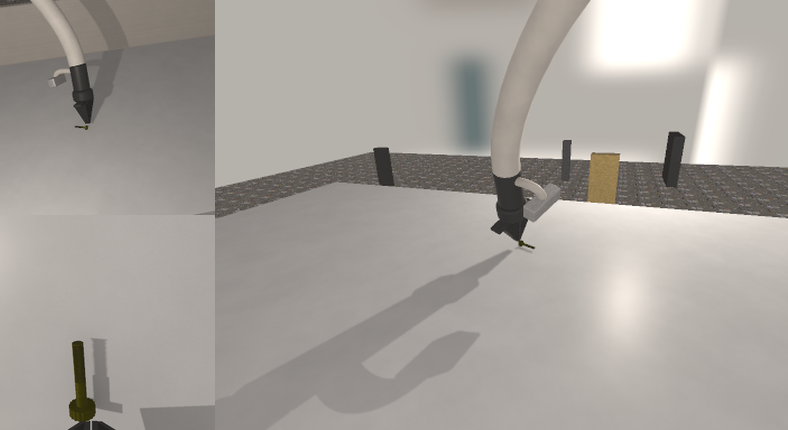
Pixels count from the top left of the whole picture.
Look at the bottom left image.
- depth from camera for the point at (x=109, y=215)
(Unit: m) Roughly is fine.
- About 0.10 m.
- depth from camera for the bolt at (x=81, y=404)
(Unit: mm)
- About 126 mm.
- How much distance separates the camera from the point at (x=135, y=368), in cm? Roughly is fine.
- About 12 cm.
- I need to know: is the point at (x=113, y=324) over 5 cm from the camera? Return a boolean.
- True
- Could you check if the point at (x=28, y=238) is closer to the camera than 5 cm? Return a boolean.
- False
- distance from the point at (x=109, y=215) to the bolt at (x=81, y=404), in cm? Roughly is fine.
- About 8 cm.
